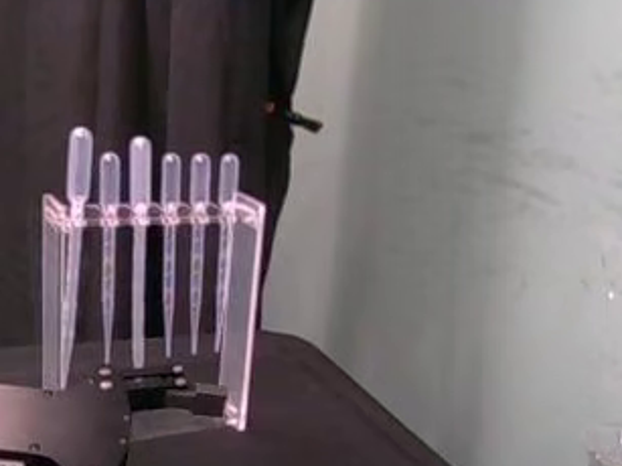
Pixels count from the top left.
lens-to-spot at x=98, y=27 distance (cm) ... 107.3
lens-to-spot at x=554, y=280 distance (cm) ... 91.9
lens-to-spot at x=234, y=300 distance (cm) ... 64.2
lens-to-spot at x=487, y=75 distance (cm) ... 102.4
